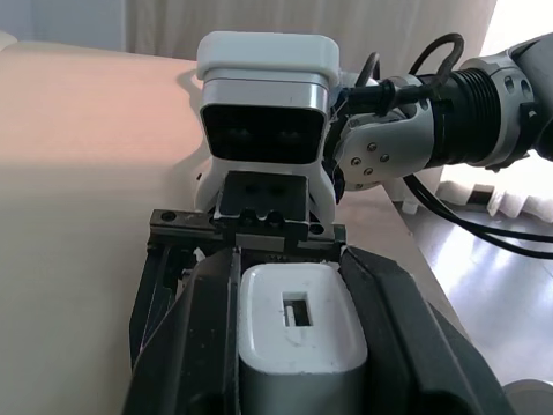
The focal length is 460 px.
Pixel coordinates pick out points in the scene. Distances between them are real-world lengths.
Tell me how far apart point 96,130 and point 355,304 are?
353 millimetres

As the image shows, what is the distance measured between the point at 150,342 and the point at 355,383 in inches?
1.27

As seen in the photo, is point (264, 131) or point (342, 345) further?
point (264, 131)

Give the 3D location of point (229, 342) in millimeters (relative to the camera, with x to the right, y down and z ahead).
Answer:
(-7, 20, 65)

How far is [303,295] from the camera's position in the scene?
0.09 m

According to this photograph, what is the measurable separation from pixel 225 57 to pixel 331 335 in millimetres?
105

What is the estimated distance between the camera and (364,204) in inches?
13.42

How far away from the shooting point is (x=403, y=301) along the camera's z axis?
2.88 inches

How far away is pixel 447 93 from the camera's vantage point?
0.27 metres

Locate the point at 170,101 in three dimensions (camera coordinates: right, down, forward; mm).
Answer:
(-111, -111, 475)

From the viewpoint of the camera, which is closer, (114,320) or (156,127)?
(114,320)

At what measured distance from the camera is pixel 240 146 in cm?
17.2

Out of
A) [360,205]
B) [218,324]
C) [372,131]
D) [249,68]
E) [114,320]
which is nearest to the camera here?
[218,324]

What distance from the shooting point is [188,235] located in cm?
18.0

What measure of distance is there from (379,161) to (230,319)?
215 millimetres

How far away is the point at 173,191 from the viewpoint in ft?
1.02

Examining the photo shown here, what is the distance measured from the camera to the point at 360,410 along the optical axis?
0.07m

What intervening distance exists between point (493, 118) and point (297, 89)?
0.554ft

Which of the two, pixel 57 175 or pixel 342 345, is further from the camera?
pixel 57 175

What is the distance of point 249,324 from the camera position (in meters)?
0.08

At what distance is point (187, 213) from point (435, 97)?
6.39 inches

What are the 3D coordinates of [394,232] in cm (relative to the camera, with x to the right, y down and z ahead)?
(7.9, 1.7, 31.3)

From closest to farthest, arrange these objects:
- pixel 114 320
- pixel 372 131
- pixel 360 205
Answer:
pixel 114 320 < pixel 372 131 < pixel 360 205
